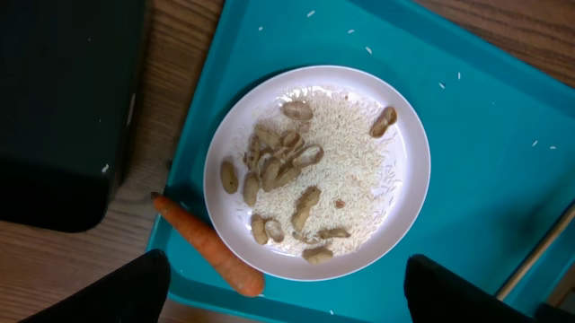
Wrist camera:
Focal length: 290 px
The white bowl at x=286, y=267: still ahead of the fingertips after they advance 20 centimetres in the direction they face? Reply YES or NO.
NO

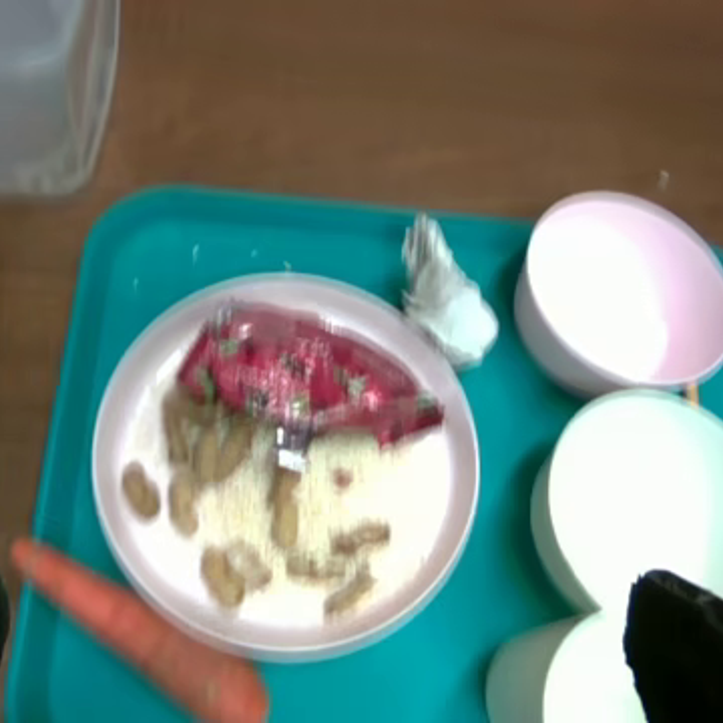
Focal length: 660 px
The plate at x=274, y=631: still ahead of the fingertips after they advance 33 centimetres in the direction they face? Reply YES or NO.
NO

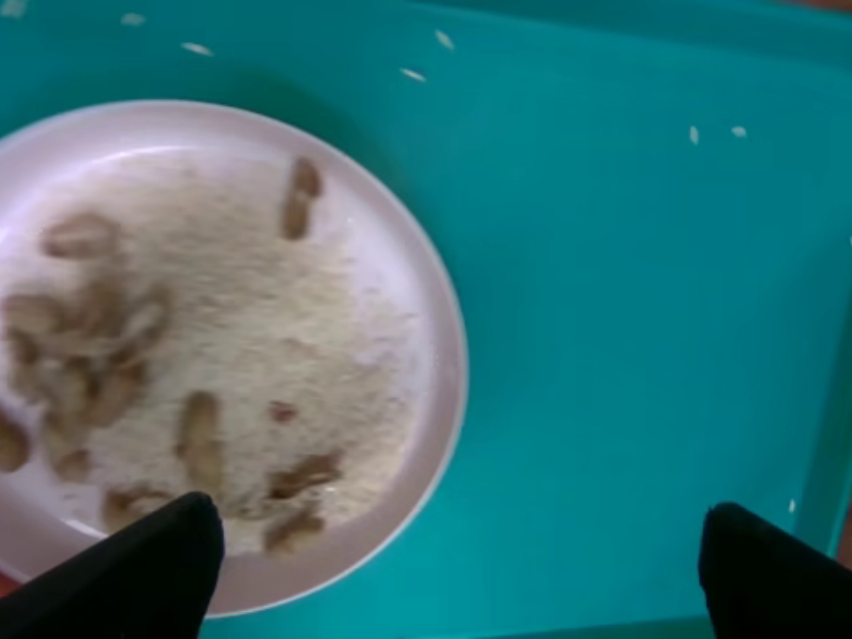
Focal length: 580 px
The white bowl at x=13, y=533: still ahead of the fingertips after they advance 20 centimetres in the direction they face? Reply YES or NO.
NO

